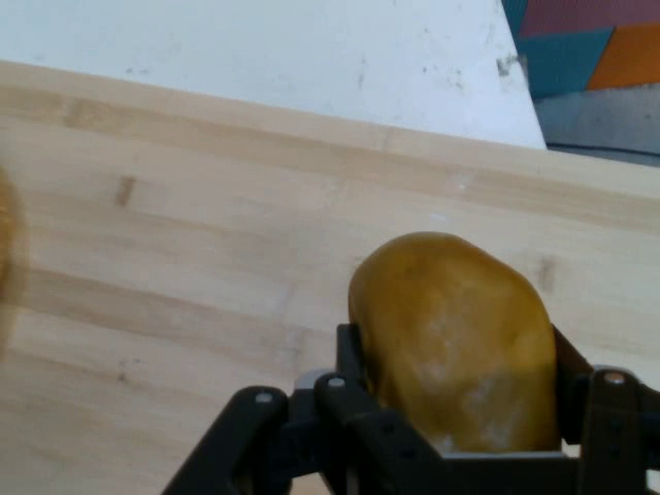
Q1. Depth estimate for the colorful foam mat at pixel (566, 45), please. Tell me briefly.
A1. Looks like 915 mm.

